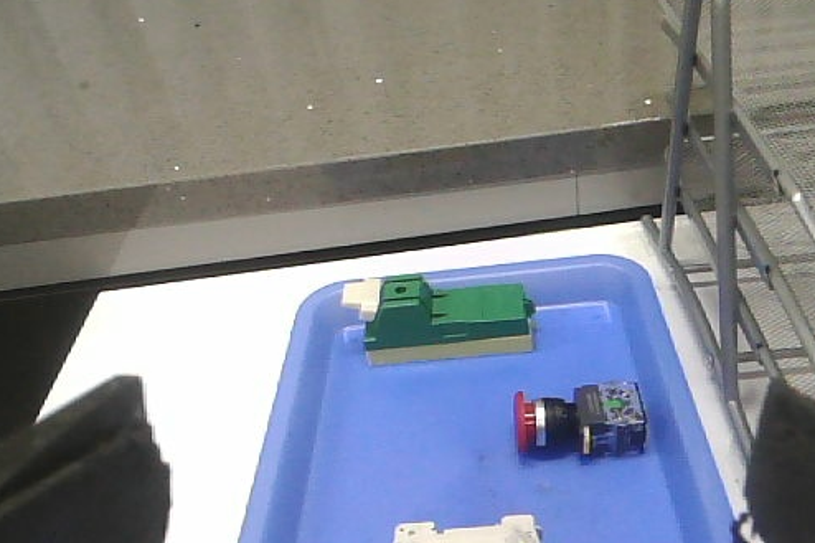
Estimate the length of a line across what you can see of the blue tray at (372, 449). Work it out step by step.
Actual size: about 25.5 cm
Edge pixels: (258, 472), (716, 472)
Apparent size = 716 - 258 = 458 px
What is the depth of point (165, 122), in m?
0.735
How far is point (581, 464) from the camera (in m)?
0.481
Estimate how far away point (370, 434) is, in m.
0.521
